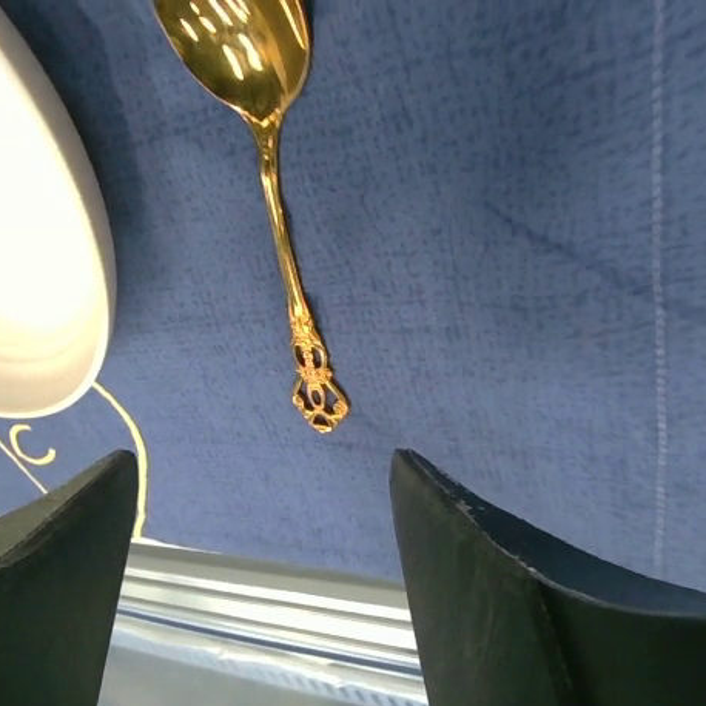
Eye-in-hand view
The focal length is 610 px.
How far into the scene is the spoon @ (275, 185), counting from the camera?
15.6 cm
For alignment with the spoon @ (275, 185), what lateral step should the arm take?
0.3 cm to the right
